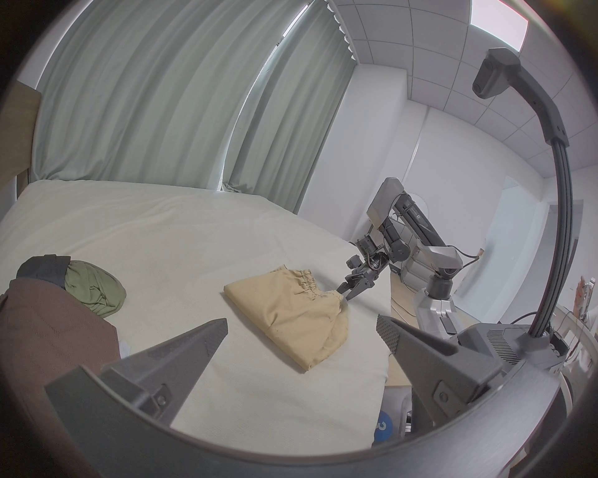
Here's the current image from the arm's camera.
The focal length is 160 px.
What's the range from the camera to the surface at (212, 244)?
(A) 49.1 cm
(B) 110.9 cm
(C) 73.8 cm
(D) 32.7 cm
(A)
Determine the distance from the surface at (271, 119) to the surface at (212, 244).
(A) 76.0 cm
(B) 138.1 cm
(B)
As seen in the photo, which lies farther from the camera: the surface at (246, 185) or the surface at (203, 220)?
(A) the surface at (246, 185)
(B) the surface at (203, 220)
(A)
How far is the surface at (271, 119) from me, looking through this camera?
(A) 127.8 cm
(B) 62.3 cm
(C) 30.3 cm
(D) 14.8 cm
(A)
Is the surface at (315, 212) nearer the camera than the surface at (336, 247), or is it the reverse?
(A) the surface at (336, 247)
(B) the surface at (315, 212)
(A)
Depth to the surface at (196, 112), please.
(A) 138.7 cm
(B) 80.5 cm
(B)
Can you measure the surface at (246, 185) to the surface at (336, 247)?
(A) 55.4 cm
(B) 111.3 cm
(B)
